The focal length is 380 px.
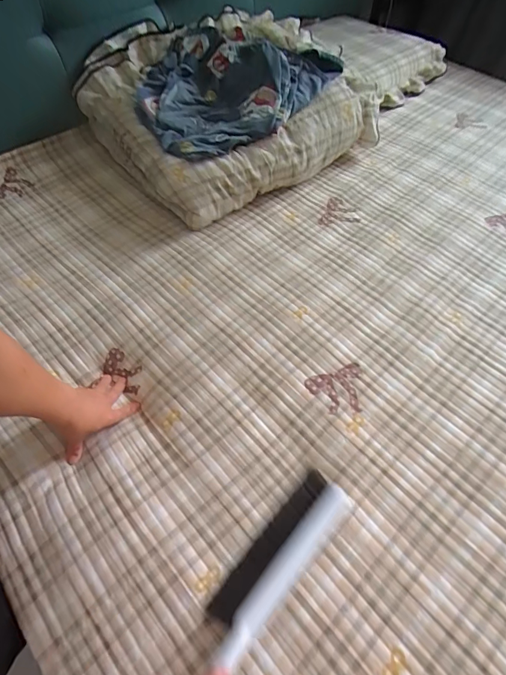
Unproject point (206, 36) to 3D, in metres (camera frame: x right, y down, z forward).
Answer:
(-0.120, -0.778, 0.980)

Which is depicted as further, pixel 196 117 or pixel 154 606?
pixel 196 117

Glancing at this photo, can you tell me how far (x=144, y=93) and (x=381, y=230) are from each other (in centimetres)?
62.8

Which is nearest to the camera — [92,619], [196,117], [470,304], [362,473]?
[92,619]

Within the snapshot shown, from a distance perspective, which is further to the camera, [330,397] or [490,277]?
[490,277]

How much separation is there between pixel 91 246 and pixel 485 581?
0.860 m

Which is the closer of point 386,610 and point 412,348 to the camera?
point 386,610

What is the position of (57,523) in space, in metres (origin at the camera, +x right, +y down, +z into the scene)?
(-0.261, 0.248, 0.506)

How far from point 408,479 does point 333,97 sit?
2.554ft

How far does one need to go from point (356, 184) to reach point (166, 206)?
44.4cm

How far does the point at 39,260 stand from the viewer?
2.500 ft

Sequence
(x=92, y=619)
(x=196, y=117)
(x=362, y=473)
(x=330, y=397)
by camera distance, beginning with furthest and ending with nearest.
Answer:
(x=196, y=117) > (x=330, y=397) > (x=362, y=473) > (x=92, y=619)

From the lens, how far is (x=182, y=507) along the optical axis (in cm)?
52.0

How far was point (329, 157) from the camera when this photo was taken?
0.887 meters

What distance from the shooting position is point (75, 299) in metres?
0.717

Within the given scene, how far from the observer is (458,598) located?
0.458 meters

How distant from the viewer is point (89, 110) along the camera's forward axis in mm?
933

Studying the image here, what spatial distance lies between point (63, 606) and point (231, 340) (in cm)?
42.5

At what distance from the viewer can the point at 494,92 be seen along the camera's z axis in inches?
45.36

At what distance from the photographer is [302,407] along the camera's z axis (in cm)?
59.5

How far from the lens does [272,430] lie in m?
0.582

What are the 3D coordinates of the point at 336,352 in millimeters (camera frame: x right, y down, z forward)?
(143, 26, 647)

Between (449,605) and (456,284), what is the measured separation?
0.532m
